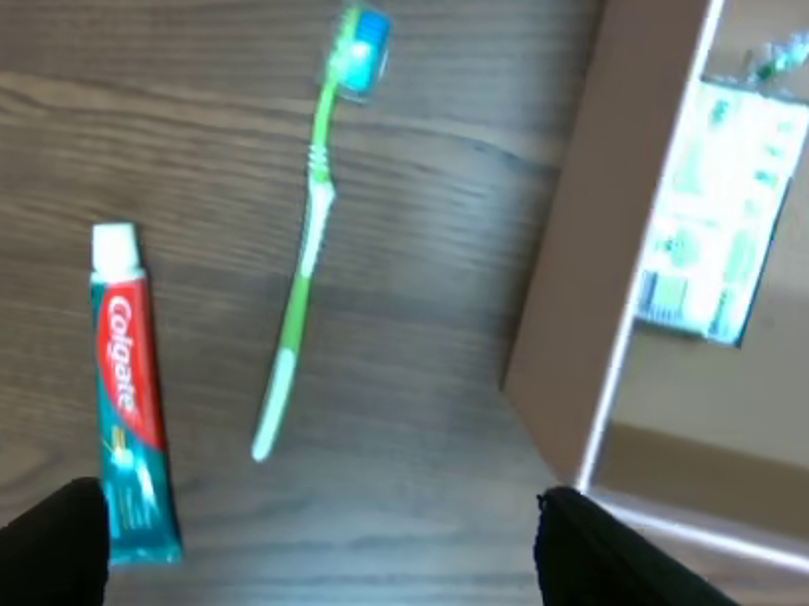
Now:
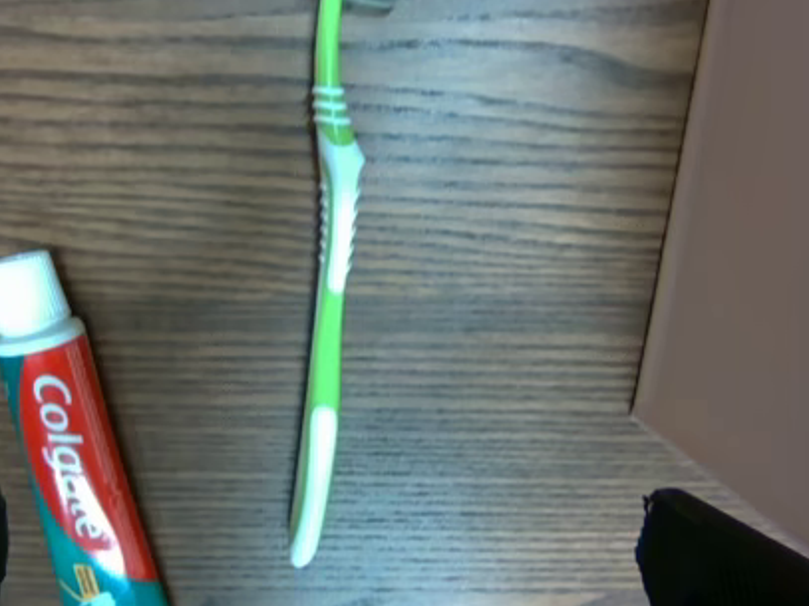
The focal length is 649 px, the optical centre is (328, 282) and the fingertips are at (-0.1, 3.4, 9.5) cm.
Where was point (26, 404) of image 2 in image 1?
[104, 313]
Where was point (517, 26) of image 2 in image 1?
[448, 124]
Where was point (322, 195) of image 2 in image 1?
[305, 213]
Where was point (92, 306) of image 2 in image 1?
[153, 264]
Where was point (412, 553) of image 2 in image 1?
[337, 471]
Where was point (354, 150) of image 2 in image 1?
[330, 188]
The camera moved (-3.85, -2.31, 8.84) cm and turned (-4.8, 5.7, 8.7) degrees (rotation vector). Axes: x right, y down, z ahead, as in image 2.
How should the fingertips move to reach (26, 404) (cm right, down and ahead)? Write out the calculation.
Same point in image 1: (104, 313)
Lens distortion: small
With the camera's turn undone = (104, 313) rotated by (4.8, -5.7, -8.7) degrees = (33, 299)
Shift in y = 299 - 404 = -105 px
Pixels from centre = 299 - 282 = 17 px
Depth = (focal length * move down - pixels from centre * move ahead) / shift = (649 * (-2.31) - 17 * 8.84) / (-105) = (-1499.19 - 150.28) / (-105) = -1649.47 / (-105) = 15.7 cm
Right of the camera = (x - centre x) * depth / focal length = (26 - 328) * 15.7 / 649 = -7.3 cm
Down from the camera = (y - centre y) * depth / focal length = (404 - 282) * 15.7 / 649 = 3.0 cm
Offset = (right, down, depth) - fingertips = (-7.3, 3.0, 15.7) - (-0.1, 3.4, 9.5) = (-7.2, -0.4, 6.2) cm
If I closed now, would that point be between the fingertips? no
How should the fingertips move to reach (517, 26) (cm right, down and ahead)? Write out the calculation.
Same point in image 1: (448, 124)
Lens distortion: small
With the camera's turn undone = (448, 124) rotated by (4.8, -5.7, -8.7) degrees = (355, 56)
Shift in x = 355 - 517 = -162 px
Pixels from centre = 355 - 328 = 27 px
Depth = (focal length * move right - pixels from centre * move ahead) / shift = (649 * (-3.85) - 27 * 8.84) / (-162) = (-2498.65 - 238.68) / (-162) = -2737.33 / (-162) = 16.9 cm
Right of the camera = (x - centre x) * depth / focal length = (517 - 328) * 16.9 / 649 = 4.9 cm
Down from the camera = (y - centre y) * depth / focal length = (26 - 282) * 16.9 / 649 = -6.7 cm
Offset = (right, down, depth) - fingertips = (4.9, -6.7, 16.9) - (-0.1, 3.4, 9.5) = (5.0, -10.1, 7.4) cm
If I closed now, would that point be between the fingertips? no
